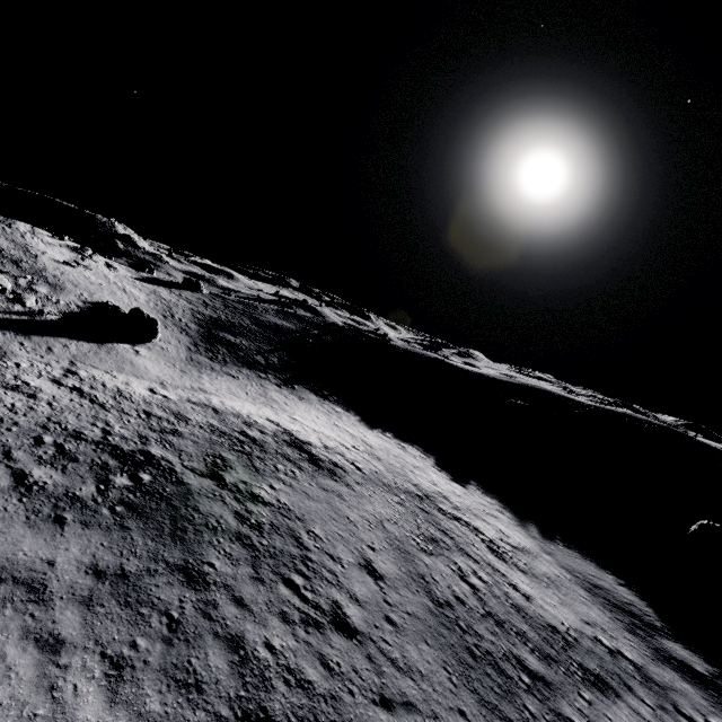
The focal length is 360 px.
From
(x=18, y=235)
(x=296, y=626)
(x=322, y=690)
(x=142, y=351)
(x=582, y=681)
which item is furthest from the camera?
(x=18, y=235)

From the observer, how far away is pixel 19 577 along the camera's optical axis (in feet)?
32.2

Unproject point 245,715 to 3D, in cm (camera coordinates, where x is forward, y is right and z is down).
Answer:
(864, -277, 849)

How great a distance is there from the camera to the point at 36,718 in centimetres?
736

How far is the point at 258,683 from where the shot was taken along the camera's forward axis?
9.41 meters

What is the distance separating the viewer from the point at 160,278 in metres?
58.2

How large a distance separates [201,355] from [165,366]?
616 cm

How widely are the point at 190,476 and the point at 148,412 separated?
23.1ft

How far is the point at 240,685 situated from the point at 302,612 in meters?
2.86

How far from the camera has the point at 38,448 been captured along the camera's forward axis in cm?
1480

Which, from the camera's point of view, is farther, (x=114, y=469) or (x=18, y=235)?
(x=18, y=235)

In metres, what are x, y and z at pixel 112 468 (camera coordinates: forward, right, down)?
(15.16, -10.44, 4.52)

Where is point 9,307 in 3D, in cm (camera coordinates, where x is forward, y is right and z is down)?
(2597, -2528, -385)

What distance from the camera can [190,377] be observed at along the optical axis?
2995 centimetres

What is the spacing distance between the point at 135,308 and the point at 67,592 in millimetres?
27583

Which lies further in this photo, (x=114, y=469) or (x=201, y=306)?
(x=201, y=306)

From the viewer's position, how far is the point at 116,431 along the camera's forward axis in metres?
17.9

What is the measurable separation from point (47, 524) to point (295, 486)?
9.66 metres

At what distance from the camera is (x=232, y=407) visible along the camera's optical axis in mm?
26469

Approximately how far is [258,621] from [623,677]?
14917 millimetres

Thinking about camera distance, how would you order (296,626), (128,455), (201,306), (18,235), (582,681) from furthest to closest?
(201,306) > (18,235) > (128,455) > (582,681) > (296,626)

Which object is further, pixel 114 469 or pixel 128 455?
pixel 128 455

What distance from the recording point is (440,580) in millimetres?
15711
